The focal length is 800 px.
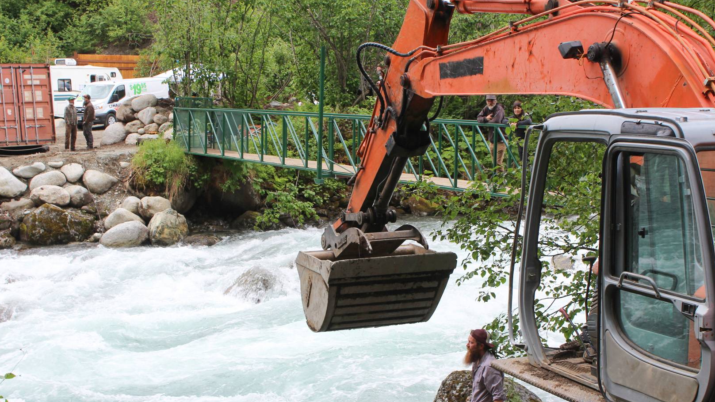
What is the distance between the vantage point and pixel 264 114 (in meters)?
17.2

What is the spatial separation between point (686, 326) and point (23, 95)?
19.8 meters

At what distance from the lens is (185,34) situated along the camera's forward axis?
71.1 ft

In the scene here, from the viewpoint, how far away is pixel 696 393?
127 inches

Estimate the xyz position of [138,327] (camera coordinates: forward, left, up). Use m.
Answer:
(12.40, 3.38, -1.95)

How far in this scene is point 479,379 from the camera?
6597mm

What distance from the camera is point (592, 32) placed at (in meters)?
4.52

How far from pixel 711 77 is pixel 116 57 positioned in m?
34.5

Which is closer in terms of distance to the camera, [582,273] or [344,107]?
[582,273]

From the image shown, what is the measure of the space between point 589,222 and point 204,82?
17.1 metres

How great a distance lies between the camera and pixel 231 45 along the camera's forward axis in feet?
72.2

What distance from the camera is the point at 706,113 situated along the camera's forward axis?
3.64 metres

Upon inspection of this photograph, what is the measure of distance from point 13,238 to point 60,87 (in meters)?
14.1

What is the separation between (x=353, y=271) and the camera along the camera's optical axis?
19.7 ft

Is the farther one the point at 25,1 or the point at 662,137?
the point at 25,1

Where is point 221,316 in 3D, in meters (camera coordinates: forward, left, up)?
(13.04, 2.22, -1.88)

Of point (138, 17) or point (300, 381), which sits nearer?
point (300, 381)

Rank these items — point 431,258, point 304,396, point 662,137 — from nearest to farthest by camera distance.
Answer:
point 662,137
point 431,258
point 304,396

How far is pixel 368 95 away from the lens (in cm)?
2409

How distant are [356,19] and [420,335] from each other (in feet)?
42.4

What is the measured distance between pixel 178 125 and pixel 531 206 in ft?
54.5

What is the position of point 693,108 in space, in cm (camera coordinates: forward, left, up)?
(374, -159, 44)

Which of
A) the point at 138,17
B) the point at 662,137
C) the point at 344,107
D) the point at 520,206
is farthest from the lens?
the point at 138,17
